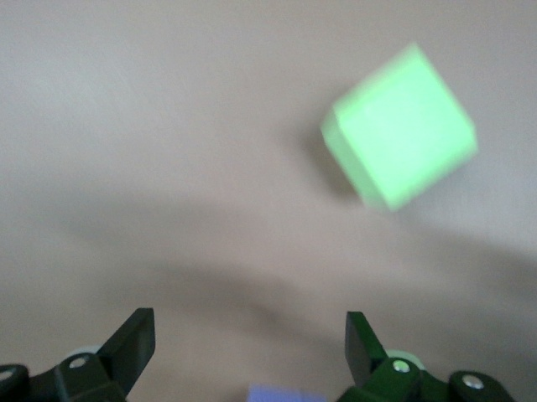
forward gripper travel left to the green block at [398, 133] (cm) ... 2
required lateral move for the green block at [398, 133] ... right
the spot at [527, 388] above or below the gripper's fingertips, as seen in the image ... below
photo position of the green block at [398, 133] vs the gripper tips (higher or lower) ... higher
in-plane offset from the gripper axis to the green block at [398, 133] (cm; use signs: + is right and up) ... (8, 10)
